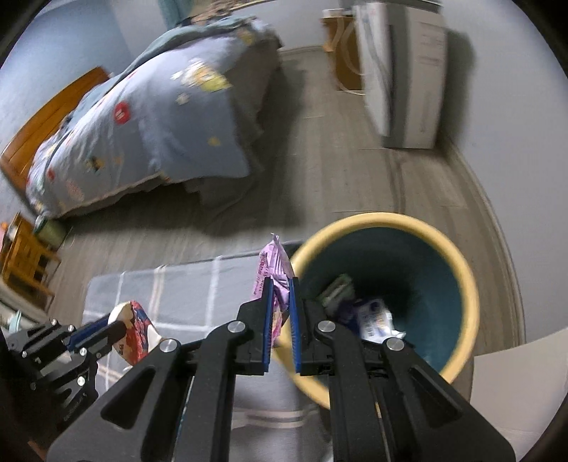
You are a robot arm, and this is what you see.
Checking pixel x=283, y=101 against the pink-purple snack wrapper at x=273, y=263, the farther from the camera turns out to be pixel x=283, y=101.
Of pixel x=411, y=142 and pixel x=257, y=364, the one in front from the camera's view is pixel x=257, y=364.
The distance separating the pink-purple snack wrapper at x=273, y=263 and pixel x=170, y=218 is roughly 0.78 metres.
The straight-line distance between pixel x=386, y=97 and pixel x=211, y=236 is 0.76 metres.
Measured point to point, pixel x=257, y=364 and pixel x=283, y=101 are 1.37 metres apart.
